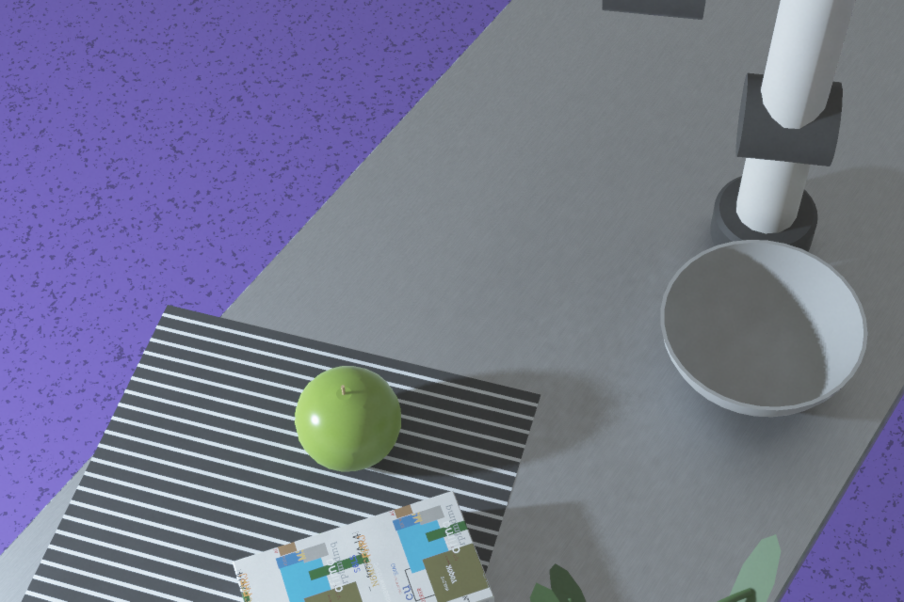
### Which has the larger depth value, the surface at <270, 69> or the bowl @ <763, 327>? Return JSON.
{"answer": "surface at <270, 69>"}

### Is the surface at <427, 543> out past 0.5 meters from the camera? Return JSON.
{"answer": true}

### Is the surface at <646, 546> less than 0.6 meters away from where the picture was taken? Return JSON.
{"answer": false}

